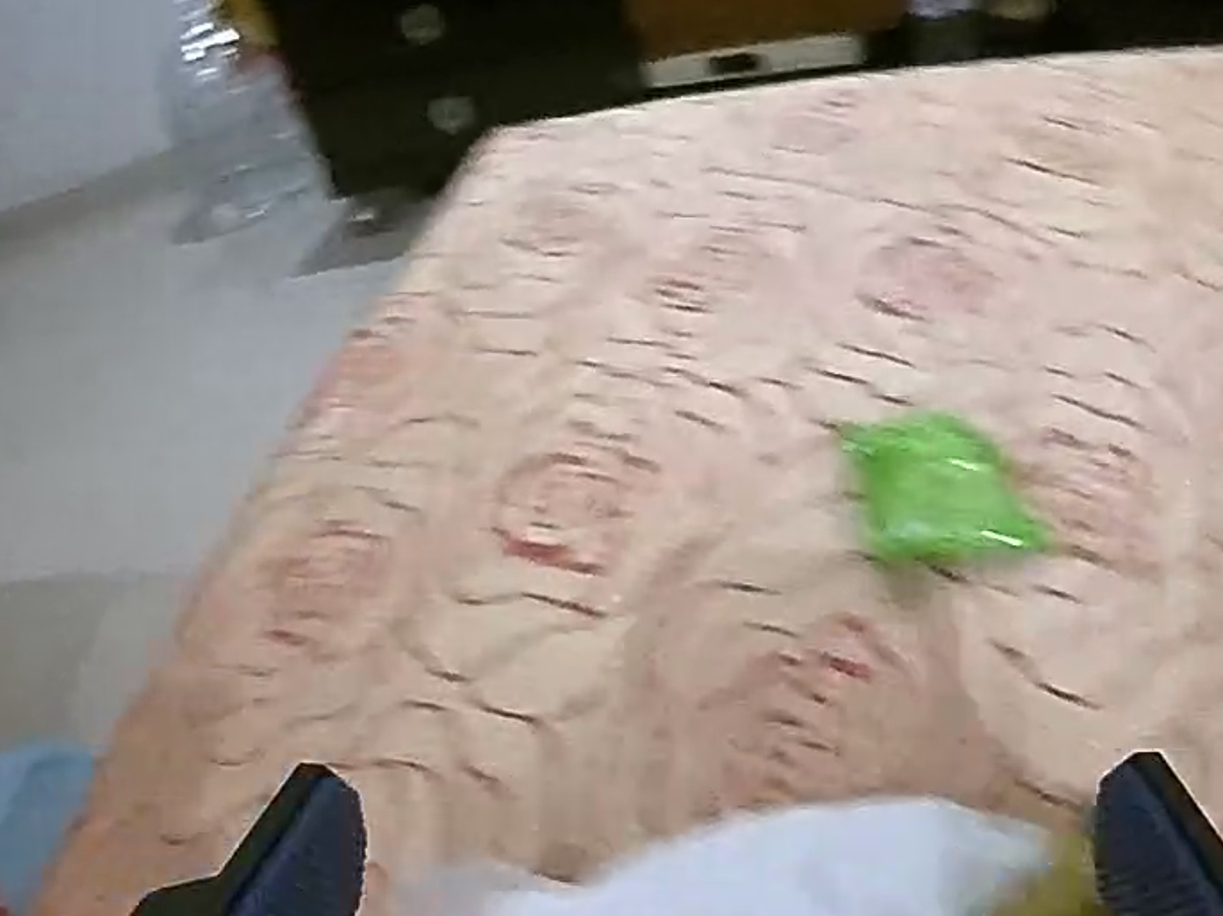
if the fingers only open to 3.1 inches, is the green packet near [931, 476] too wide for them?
nope

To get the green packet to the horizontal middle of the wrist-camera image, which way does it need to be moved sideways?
left

